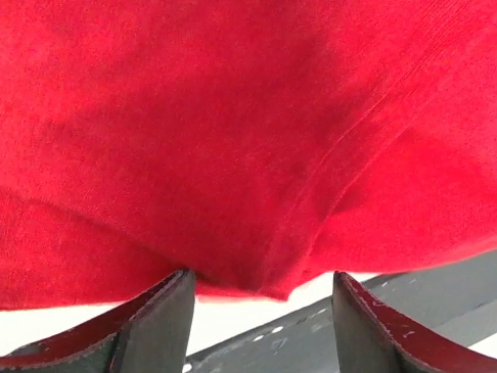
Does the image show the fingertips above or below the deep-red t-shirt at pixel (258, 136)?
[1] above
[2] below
2
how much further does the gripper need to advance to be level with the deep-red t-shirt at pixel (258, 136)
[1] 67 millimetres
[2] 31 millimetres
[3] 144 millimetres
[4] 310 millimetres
2
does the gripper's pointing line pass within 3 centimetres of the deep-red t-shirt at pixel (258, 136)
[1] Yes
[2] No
2
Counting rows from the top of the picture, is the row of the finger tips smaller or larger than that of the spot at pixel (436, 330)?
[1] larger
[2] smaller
2
